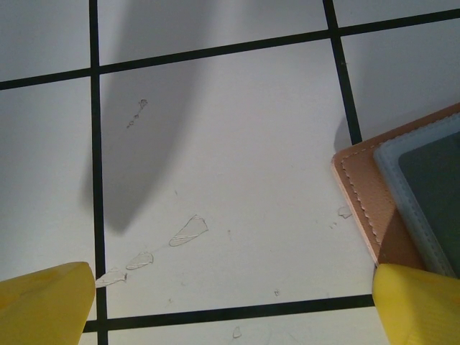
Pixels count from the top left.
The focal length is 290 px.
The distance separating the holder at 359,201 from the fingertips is 0.050 metres.
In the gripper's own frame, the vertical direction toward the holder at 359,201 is up.
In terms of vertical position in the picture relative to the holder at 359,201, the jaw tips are further down.
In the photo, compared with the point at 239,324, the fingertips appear higher.
